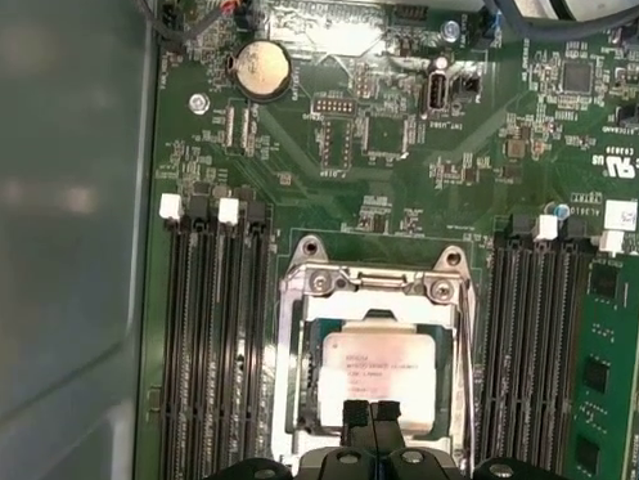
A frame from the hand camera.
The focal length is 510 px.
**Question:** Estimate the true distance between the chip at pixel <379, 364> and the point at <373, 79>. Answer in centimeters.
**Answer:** 10.9 centimetres

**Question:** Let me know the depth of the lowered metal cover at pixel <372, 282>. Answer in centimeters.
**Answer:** 19.4 centimetres

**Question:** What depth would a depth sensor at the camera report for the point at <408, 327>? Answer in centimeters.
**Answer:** 19.3 centimetres

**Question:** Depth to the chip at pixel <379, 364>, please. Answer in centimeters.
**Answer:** 19.2 centimetres

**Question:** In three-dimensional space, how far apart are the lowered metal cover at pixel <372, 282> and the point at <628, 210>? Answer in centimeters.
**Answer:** 10.6 centimetres

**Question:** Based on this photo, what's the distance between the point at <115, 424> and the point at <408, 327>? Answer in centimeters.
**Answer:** 11.3 centimetres

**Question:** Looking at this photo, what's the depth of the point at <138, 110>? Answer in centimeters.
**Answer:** 18.6 centimetres

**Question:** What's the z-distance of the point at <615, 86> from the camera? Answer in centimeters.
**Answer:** 19.3 centimetres

